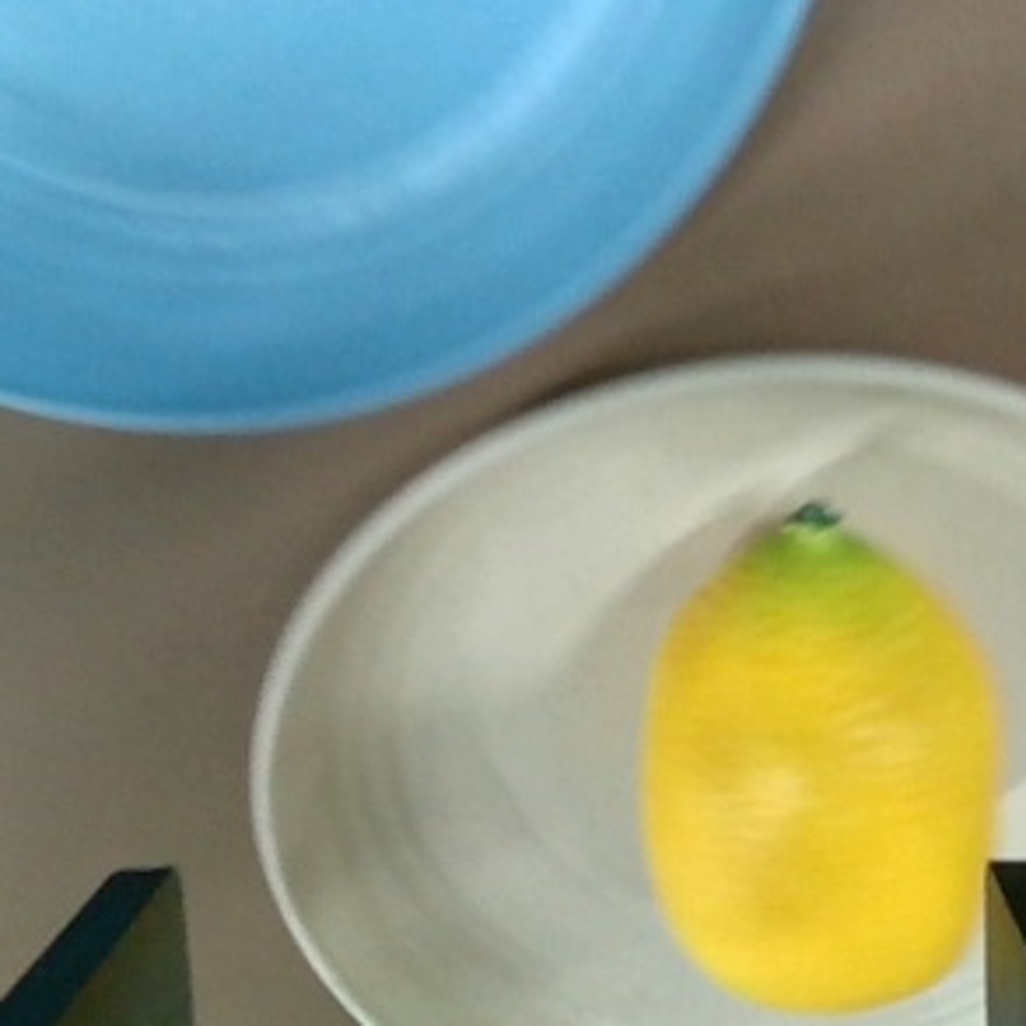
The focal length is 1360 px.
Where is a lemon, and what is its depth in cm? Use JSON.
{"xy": [824, 709], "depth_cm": 21.4}
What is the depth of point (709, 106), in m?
0.191
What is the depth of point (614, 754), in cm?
26.8
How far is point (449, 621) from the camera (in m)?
0.251
